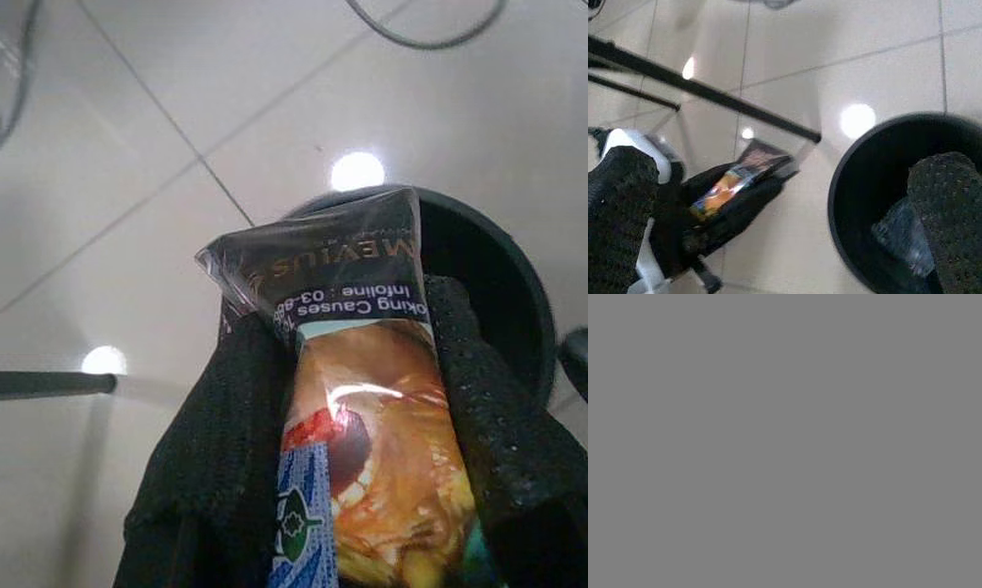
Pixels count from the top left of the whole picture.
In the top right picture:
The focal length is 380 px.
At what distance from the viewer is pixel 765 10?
3.539 feet

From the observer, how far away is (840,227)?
1.848 feet

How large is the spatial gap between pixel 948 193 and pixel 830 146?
2.562 feet

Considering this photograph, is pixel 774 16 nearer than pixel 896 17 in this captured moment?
No

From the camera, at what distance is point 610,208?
0.239 ft

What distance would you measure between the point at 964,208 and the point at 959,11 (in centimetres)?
80.3

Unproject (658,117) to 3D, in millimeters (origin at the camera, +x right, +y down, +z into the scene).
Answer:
(-441, -101, 1288)

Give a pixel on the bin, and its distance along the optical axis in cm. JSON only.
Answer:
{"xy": [857, 168], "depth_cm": 58.1}

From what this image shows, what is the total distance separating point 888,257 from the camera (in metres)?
0.612

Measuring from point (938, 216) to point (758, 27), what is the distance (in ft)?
3.480

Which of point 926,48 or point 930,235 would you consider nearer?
point 930,235

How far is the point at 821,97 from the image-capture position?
2.978ft

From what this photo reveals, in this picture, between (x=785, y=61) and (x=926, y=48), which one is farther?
(x=785, y=61)

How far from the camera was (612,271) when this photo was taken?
7.2 centimetres

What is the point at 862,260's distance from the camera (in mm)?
557

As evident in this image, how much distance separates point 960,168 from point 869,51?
81.5 centimetres

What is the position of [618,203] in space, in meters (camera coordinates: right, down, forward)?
(-0.034, 0.012, 0.076)

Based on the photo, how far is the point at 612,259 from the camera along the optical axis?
0.237 ft
